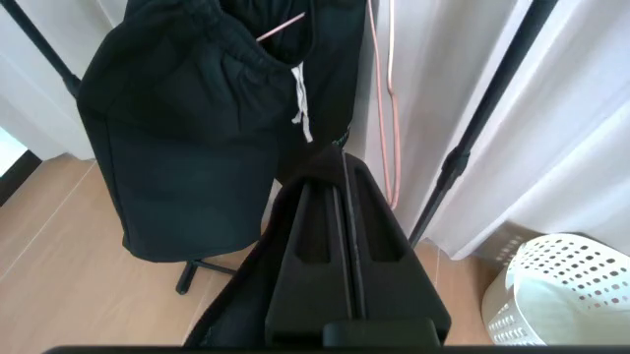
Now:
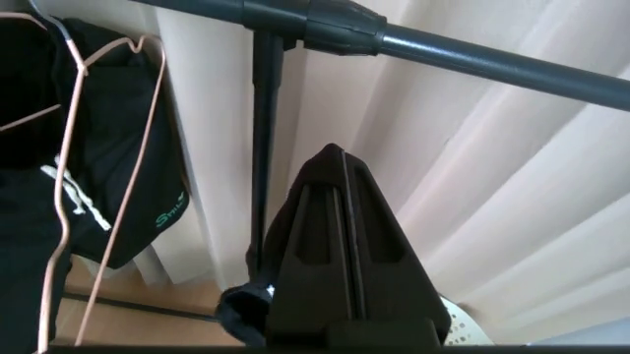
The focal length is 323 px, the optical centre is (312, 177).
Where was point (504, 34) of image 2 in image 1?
out of view
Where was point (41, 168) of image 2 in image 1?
[292, 70]
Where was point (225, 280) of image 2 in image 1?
hidden
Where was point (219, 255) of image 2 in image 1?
hidden
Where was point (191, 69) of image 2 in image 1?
out of view
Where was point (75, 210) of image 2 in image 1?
[293, 119]
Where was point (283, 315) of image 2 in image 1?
on the gripper
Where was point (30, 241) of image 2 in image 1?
[260, 144]
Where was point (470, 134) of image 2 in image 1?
out of view
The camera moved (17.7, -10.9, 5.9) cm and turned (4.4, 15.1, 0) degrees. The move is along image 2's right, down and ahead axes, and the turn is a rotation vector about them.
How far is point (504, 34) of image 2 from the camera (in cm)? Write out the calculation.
Same point in image 1: out of view, so can't triangulate
Depth by eye ≈ 38.5 cm
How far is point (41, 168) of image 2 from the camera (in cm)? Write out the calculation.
Same point in image 1: (292, 70)
Lens distortion: small
With the camera's turn undone = (292, 70) rotated by (-4.4, -15.1, 0) degrees = (204, 92)
Parallax in x = 204 − 41 = 163 px
Pixels from centre = 204 − 312 = -108 px
Depth = (focal length × move right − pixels from centre × move ahead) / parallax = (323 × 17.7 − (-108) × 5.9) / 163 = (5717.1 − (-637.2)) / 163 = 6354.3 / 163 = 39.0 cm
